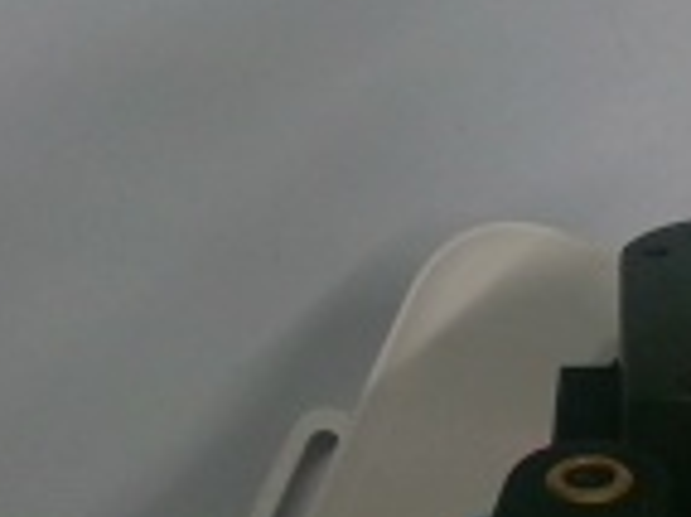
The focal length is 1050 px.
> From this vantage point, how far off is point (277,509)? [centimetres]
13.7
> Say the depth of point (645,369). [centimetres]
7.8
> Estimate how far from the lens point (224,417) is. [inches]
5.6
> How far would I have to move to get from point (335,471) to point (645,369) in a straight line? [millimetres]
41
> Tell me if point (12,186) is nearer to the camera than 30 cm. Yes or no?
Yes
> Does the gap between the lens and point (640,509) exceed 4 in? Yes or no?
No
